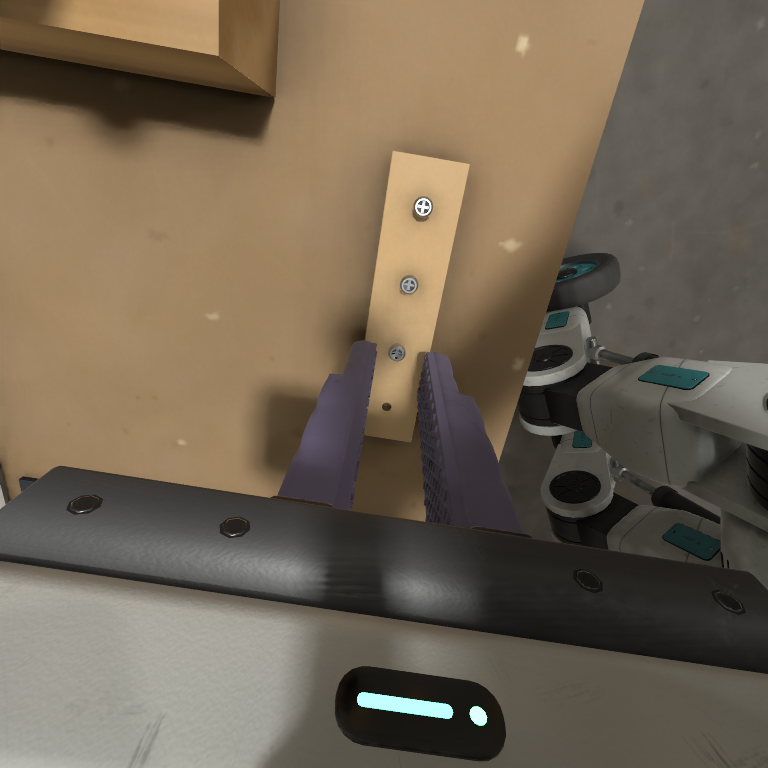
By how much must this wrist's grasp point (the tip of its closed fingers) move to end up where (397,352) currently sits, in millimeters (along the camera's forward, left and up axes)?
(21, -1, 10)

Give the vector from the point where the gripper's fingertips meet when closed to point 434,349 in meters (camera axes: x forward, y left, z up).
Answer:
(0.047, -0.023, 0.014)

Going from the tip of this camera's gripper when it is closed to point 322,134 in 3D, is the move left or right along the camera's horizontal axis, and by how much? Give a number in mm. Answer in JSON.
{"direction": "left", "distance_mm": 37}

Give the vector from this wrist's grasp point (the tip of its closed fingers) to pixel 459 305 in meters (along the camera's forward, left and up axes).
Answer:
(0.036, -0.036, 0.038)

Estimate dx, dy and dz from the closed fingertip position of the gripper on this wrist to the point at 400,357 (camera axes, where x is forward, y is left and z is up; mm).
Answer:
(19, -2, 7)

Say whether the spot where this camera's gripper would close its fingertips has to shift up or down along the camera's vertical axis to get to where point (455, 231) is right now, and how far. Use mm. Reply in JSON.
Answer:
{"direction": "up", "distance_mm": 67}

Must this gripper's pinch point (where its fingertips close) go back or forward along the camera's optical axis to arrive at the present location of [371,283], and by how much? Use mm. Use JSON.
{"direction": "forward", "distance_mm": 33}

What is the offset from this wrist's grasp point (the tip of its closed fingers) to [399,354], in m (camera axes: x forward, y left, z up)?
(0.021, -0.002, 0.009)

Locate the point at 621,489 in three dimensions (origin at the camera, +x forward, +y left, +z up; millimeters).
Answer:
(1267, -693, -308)

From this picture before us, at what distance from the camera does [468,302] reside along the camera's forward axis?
24.3cm

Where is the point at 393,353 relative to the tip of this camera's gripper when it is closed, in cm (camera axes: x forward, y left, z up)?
(2.1, 0.1, 1.0)

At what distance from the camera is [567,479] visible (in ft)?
2.607

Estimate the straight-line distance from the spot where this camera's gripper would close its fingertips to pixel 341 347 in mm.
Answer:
60

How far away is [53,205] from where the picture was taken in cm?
23.1

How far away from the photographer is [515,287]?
0.239m

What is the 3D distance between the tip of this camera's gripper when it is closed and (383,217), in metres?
0.074

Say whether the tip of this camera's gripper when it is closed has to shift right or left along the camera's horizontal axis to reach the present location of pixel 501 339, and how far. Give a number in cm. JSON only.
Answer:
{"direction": "right", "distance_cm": 6.1}
